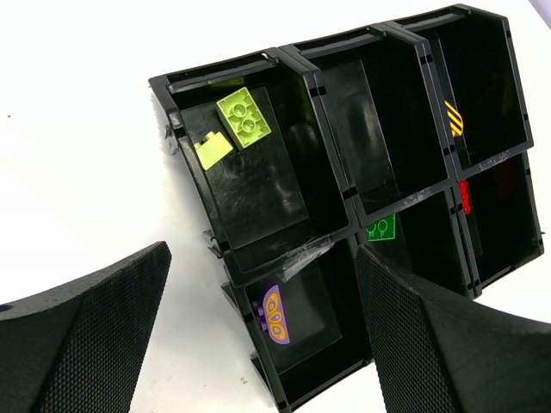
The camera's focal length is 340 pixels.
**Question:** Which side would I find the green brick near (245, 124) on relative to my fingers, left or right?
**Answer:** left

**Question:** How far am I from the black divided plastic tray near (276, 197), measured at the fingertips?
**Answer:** approximately 20.1 cm

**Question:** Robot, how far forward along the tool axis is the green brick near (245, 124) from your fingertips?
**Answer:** approximately 18.4 cm

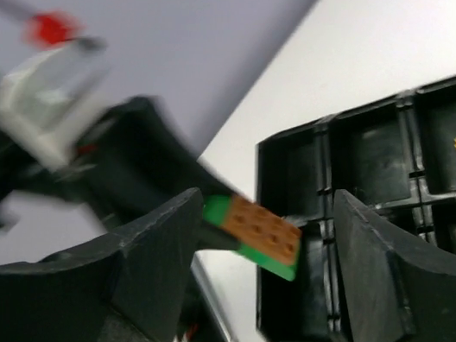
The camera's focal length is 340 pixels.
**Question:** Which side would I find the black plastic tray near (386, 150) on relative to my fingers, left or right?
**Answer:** right

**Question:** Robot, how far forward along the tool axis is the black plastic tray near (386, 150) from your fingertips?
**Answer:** approximately 24.4 cm

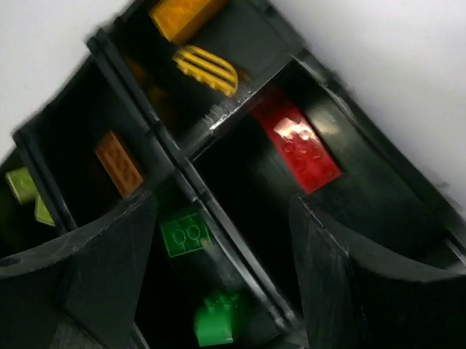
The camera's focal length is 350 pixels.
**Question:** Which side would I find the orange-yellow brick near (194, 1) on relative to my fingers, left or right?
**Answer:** left

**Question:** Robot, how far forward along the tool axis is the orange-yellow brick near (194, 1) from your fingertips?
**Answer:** approximately 23.6 cm

